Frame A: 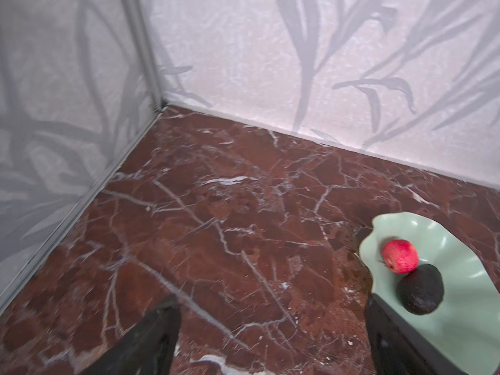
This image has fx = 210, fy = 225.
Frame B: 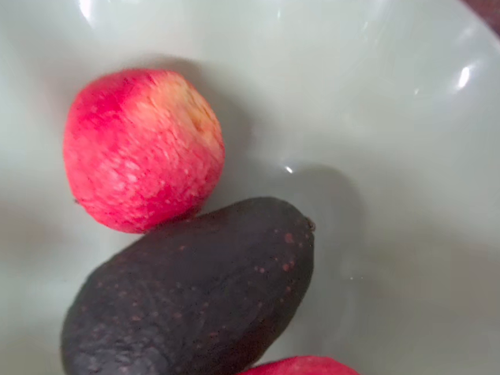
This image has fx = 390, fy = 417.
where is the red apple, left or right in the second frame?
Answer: left
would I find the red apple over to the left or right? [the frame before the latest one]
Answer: right
